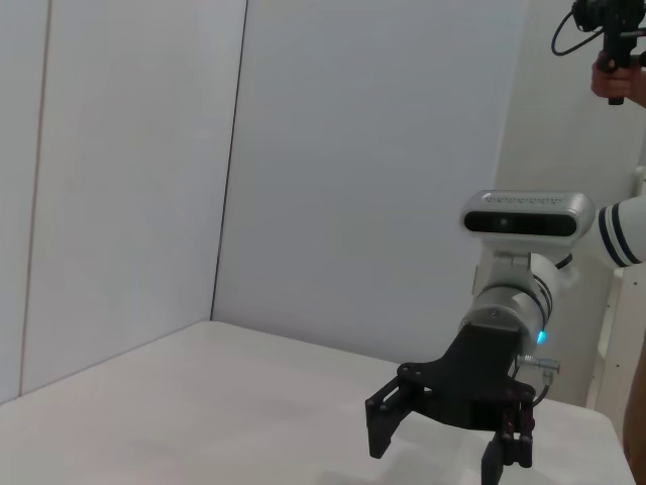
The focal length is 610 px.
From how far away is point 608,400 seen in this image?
6.280 feet

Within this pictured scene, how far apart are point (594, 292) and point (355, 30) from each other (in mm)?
1373

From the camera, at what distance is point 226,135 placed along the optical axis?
0.931 metres

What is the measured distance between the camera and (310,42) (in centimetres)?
91.0

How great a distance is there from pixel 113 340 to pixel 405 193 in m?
0.462

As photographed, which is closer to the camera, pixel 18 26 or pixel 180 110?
pixel 18 26

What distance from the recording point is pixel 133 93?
0.707 m

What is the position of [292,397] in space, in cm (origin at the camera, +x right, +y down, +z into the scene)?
(-2.8, 18.0, 72.5)

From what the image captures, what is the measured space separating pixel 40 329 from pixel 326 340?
455 millimetres

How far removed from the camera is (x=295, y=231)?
0.956m

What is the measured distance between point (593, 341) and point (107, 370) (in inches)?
65.44

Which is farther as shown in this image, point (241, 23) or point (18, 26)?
point (241, 23)

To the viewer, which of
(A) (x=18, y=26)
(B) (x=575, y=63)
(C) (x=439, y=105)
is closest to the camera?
(A) (x=18, y=26)

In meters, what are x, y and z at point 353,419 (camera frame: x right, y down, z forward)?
(0.042, 0.194, 0.686)

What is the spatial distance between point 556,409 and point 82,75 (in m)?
0.693

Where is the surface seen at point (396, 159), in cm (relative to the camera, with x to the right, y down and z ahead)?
(12.0, -12.9, 92.0)

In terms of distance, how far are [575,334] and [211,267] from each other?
4.591 feet

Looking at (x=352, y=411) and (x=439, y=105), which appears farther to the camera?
(x=439, y=105)

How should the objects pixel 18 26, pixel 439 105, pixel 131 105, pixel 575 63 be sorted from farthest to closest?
pixel 575 63 > pixel 439 105 > pixel 131 105 > pixel 18 26

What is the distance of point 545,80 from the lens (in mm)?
1746

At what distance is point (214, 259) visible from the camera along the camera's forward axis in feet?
3.145

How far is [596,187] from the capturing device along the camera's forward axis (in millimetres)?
1836

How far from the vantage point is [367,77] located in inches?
35.63
